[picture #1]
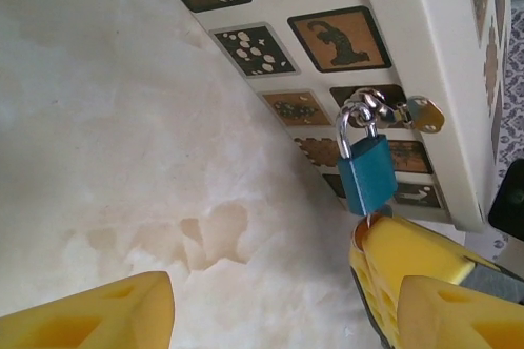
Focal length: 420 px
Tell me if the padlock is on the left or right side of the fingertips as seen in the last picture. Right
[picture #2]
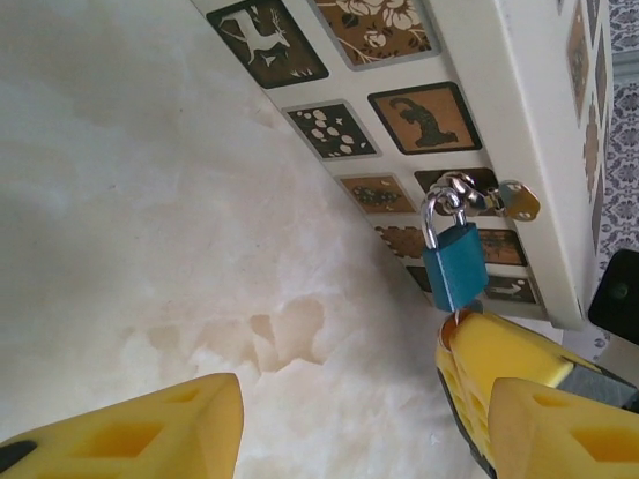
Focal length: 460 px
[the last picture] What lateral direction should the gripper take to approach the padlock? Right
